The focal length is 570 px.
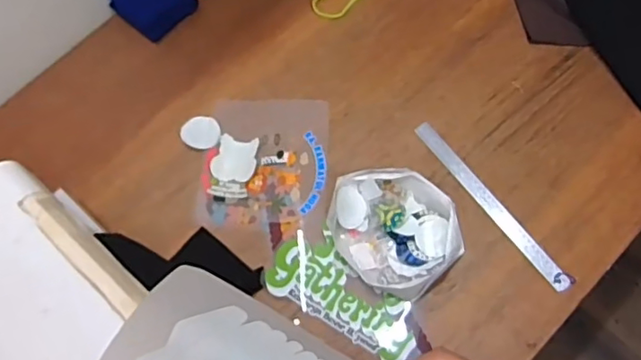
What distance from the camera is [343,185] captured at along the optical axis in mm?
852

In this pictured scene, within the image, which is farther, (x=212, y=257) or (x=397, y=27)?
(x=397, y=27)

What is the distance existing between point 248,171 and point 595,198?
0.536 meters

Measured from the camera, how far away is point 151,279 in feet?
2.698

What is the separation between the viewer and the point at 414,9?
1005mm

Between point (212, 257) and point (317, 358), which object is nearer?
point (317, 358)

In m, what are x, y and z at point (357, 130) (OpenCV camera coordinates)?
(0.062, -0.078, 0.931)

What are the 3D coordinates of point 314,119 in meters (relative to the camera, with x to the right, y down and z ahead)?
(-0.006, -0.095, 0.948)

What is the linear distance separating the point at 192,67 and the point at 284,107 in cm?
17.8

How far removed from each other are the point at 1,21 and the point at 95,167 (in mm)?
290

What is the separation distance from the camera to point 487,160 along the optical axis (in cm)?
87.7

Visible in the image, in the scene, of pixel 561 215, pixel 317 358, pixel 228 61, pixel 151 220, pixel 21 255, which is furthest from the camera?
pixel 228 61

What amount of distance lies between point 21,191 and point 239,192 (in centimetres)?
28.5

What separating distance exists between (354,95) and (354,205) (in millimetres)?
198

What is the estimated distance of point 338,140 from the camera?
0.928 meters

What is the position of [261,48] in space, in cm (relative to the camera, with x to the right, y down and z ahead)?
(-9.5, -21.8, 101.2)

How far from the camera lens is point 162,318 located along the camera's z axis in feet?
0.878

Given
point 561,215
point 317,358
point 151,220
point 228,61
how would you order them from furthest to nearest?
1. point 228,61
2. point 151,220
3. point 561,215
4. point 317,358

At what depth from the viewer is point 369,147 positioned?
0.915 meters

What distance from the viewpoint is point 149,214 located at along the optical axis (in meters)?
0.926

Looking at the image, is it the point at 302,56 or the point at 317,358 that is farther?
the point at 302,56

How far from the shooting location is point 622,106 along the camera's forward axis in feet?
2.865

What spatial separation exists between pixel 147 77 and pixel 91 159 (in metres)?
0.168
